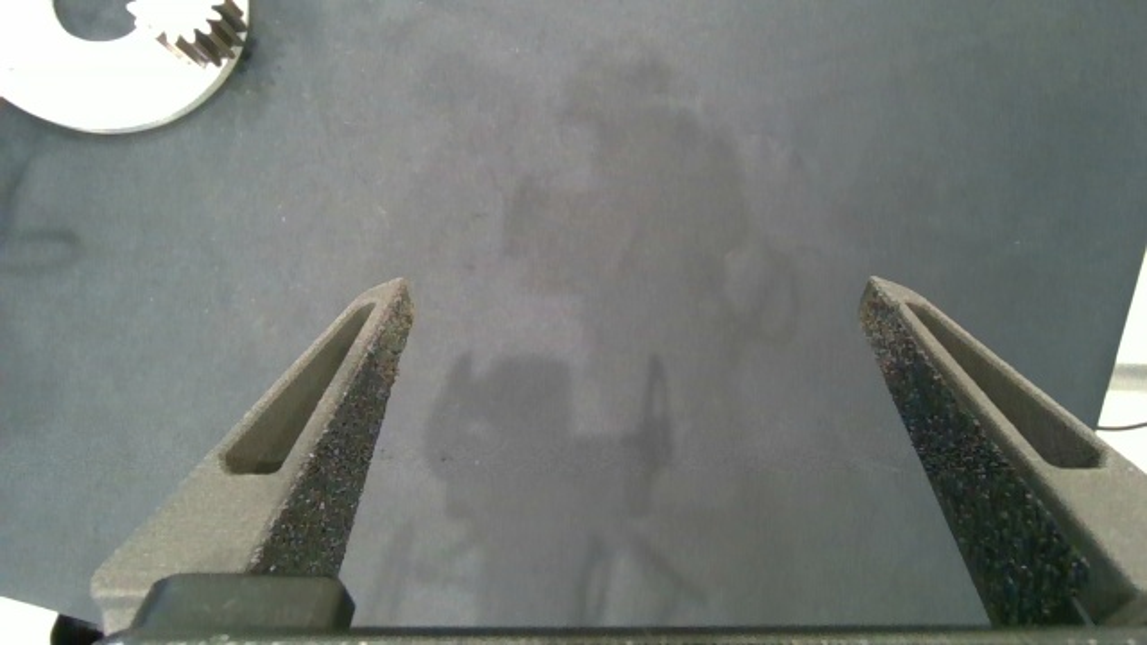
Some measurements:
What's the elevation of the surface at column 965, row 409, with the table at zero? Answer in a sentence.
Measured up from the table, the surface at column 965, row 409 is at 231mm.
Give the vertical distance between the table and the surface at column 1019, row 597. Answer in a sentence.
Measured up from the table, the surface at column 1019, row 597 is at 240mm.
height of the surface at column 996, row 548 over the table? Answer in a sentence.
Relative to the table, the height of the surface at column 996, row 548 is 236mm.
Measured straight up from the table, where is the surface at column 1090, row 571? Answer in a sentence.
Measured up from the table, the surface at column 1090, row 571 is at 252mm.
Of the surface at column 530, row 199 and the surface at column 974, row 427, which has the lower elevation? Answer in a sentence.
Of the surface at column 530, row 199 and the surface at column 974, row 427, the surface at column 530, row 199 is lower.
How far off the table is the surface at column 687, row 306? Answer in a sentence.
Relative to the table, the height of the surface at column 687, row 306 is 0mm.
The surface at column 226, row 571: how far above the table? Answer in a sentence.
Measured up from the table, the surface at column 226, row 571 is at 246mm.
